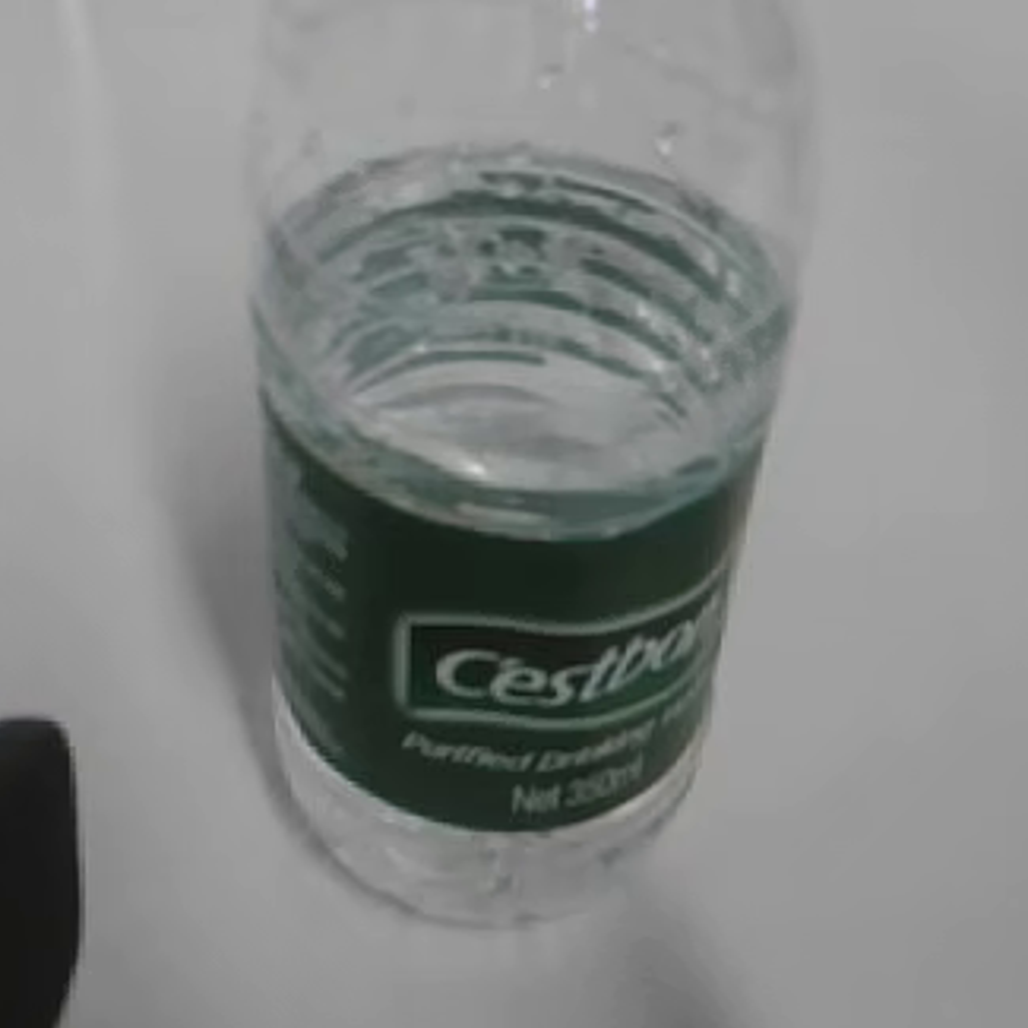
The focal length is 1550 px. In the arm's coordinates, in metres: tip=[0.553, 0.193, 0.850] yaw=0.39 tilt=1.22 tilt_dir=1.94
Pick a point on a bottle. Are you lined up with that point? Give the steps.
Bottle: pixel (529, 384)
Where the gripper would land if it went straight down: below the picture
Gap right in the picture ≈ -0.007 m
Gap up in the picture ≈ 0.046 m
Picture right, in the arm's axes = (cos(yaw), sin(yaw)) = (cos(0.39), sin(0.39)) = (0.925, 0.380)
Picture up, in the arm's axes = (-sin(yaw), cos(yaw)) = (-0.380, 0.925)
Move = gap right * picture right + gap up * picture up = -0.007 * (0.925, 0.380) + 0.046 * (-0.380, 0.925) = (-0.024, 0.040) m
Goal = tip + move = (0.553, 0.193) + (-0.024, 0.040) = (0.529, 0.233) m
Length of the move = sqrt((-0.024)^2 + 0.040^2) = 0.047 m
Lined up (within 0.02 m)? 0.047 >= 0.02, so no
